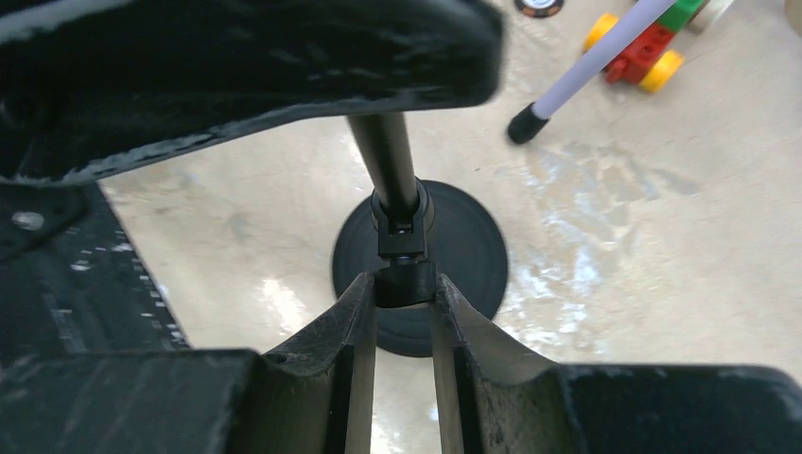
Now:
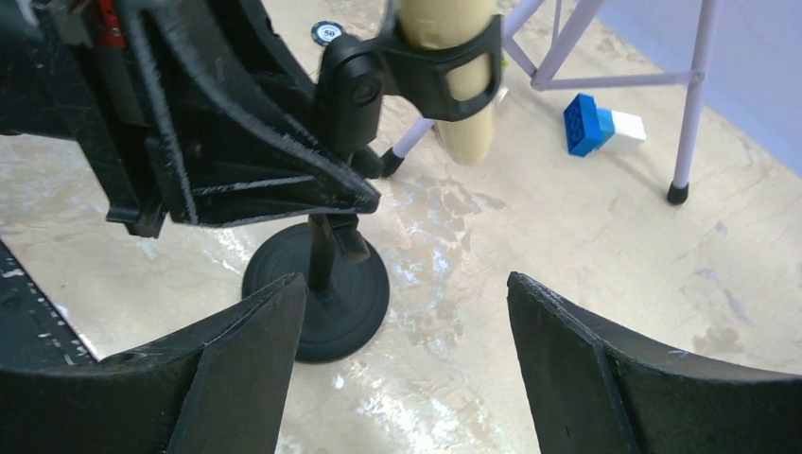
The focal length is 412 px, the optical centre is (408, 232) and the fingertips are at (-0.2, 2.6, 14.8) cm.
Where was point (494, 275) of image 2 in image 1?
[665, 295]
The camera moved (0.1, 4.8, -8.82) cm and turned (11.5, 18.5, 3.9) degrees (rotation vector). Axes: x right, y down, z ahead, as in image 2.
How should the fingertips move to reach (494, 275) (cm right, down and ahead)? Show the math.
Same point in image 1: (665, 295)
Lens distortion: small
With the camera's turn undone = (665, 295) rotated by (-11.5, -18.5, -3.9) degrees = (519, 357)
Parallax in y = 357 - 275 = 82 px
Pixels from centre = 357 - 232 = 125 px
Depth = (focal length * move down - pixels from centre * move ahead) / parallax = (412 * 4.8 - 125 * (-8.82)) / 82 = (1977.6 - (-1102.5)) / 82 = 3080.1 / 82 = 37.6 cm
Right of the camera = (x - centre x) * depth / focal length = (494 - 408) * 37.6 / 412 = 7.8 cm
Down from the camera = (y - centre y) * depth / focal length = (275 - 232) * 37.6 / 412 = 3.9 cm
From the fingertips = (right, down, depth) - fingertips = (7.8, 3.9, 37.6) - (-0.2, 2.6, 14.8) = (8.0, 1.3, 22.8) cm
If I closed now, would that point be between the fingertips? no
